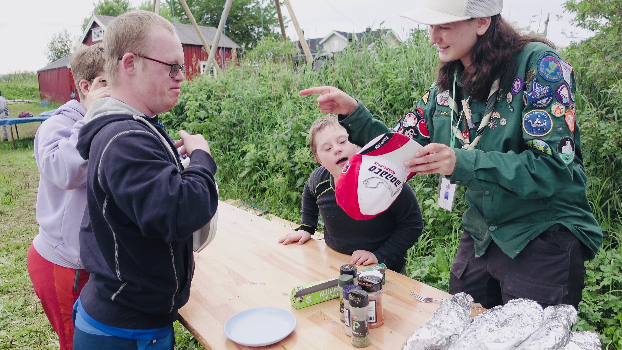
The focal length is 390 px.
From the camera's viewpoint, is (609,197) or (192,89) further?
(192,89)

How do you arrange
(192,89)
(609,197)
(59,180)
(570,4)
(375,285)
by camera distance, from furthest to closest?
1. (192,89)
2. (570,4)
3. (609,197)
4. (59,180)
5. (375,285)

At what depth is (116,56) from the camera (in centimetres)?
142

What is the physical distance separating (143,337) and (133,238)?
0.42 meters

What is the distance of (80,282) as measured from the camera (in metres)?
2.00

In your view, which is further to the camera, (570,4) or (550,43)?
(570,4)

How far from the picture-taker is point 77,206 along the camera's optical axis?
1942mm

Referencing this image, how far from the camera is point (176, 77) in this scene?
149 cm

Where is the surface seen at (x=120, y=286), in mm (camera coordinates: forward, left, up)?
(1447, 701, -409)

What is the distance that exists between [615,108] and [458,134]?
229 cm

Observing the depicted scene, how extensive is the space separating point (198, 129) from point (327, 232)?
4.49 m

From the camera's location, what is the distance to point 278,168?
5129mm

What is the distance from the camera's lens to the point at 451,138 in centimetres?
188

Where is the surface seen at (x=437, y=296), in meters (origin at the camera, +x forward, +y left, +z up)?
(1.79, -0.58, -0.55)

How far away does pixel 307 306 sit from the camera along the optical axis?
177cm

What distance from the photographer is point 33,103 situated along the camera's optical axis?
24.8 m

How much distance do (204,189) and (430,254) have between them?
9.31 ft

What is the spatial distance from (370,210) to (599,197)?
264 centimetres

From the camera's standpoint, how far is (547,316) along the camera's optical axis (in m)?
1.26

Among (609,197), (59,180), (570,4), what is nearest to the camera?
(59,180)

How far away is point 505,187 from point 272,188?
148 inches

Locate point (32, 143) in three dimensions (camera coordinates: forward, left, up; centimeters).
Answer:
(1288, 909, 104)
